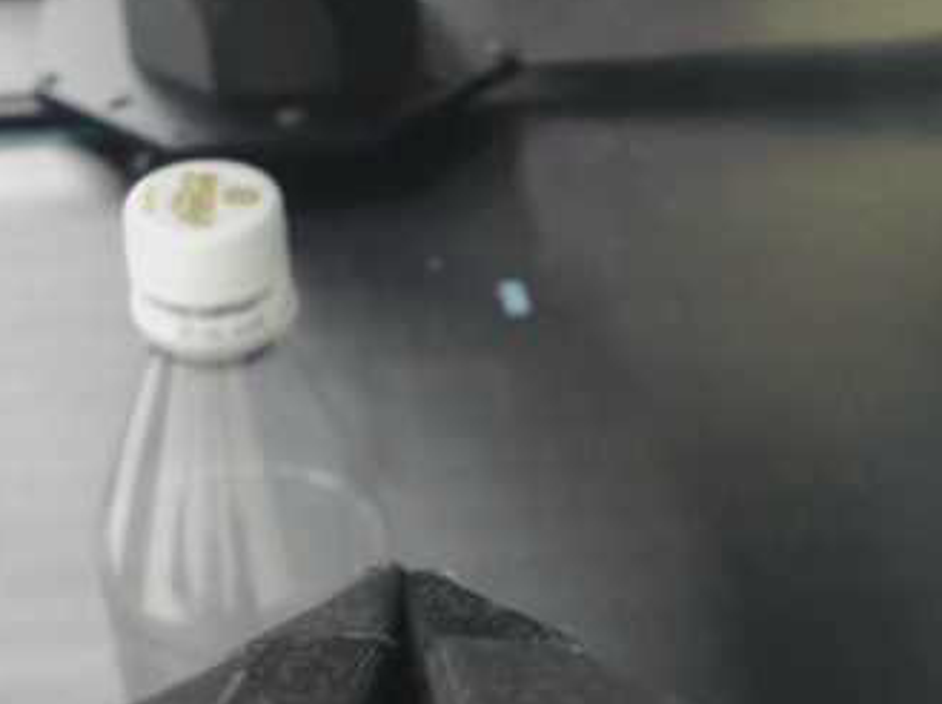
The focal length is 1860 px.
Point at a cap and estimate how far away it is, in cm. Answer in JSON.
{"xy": [213, 299], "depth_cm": 35.7}
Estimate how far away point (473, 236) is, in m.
0.719
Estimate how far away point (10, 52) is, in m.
0.877
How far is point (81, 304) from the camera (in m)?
0.703
